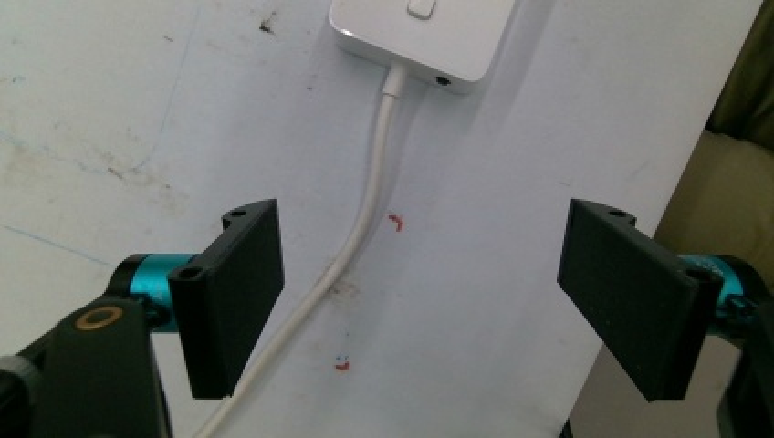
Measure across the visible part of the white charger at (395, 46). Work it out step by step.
Physical size ≈ 8.3 cm
Edges: (340, 46), (497, 46)
Apparent size = 497 − 340 = 157 px
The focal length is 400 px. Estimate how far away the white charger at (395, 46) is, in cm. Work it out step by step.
Distance from the camera = focal length × physical size / apparent size = 400 × 8.3 / 157 = 21.1 cm
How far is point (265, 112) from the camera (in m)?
0.232
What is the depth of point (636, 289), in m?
0.080
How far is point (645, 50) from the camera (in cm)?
22.3
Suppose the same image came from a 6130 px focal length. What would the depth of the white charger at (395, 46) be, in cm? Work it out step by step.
Distance from the camera = focal length × physical size / apparent size = 6130 × 8.3 / 157 = 324.1 cm
